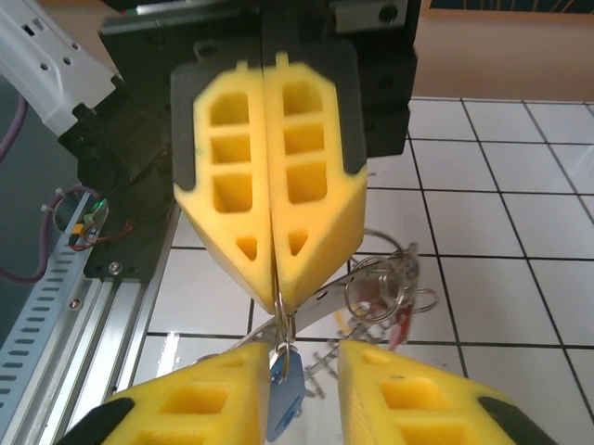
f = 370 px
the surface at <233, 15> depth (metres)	0.11
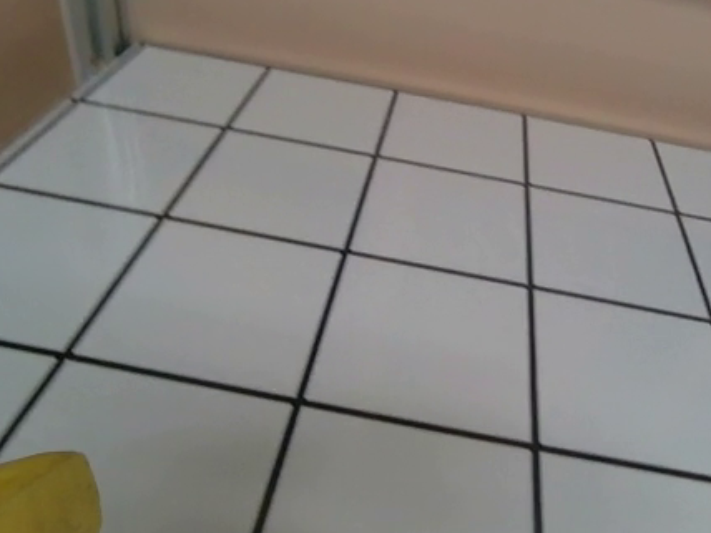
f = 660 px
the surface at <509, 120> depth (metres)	0.48
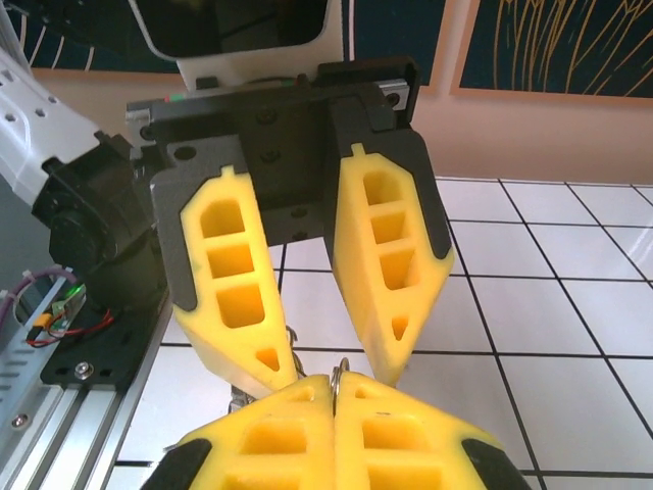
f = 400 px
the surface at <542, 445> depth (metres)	0.30
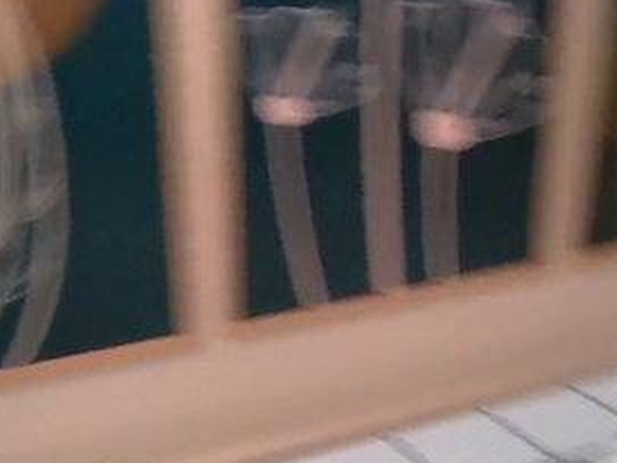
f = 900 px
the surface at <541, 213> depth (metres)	0.83
